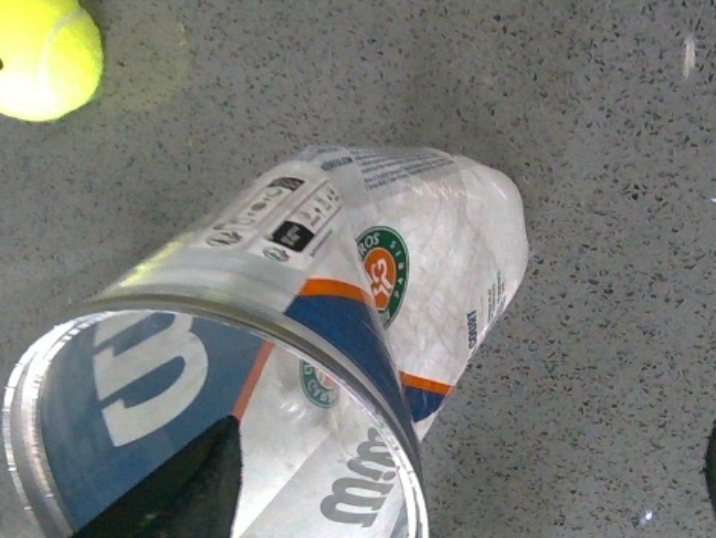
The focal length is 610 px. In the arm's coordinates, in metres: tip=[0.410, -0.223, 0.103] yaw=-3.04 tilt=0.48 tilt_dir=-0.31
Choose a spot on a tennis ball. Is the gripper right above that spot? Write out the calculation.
Tennis ball: at (19, 42)
Spot straight below the gripper: (619, 238)
Gap right in the picture ≈ -0.267 m
Gap up in the picture ≈ 0.074 m
Picture right, in the arm's axes = (cos(yaw), sin(yaw)) = (cos(-3.04), sin(-3.04)) = (-0.995, -0.101)
Picture up, in the arm's axes = (-sin(yaw), cos(yaw)) = (0.101, -0.995)
Move = gap right * picture right + gap up * picture up = -0.267 * (-0.995, -0.101) + 0.074 * (0.101, -0.995) = (0.273, -0.047) m
New position = tip + move = (0.410, -0.223) + (0.273, -0.047) = (0.683, -0.270) m
Distance to move = sqrt(0.273^2 + (-0.047)^2) = 0.277 m
Lined up (within 0.02 m)? 0.277 >= 0.02, so no
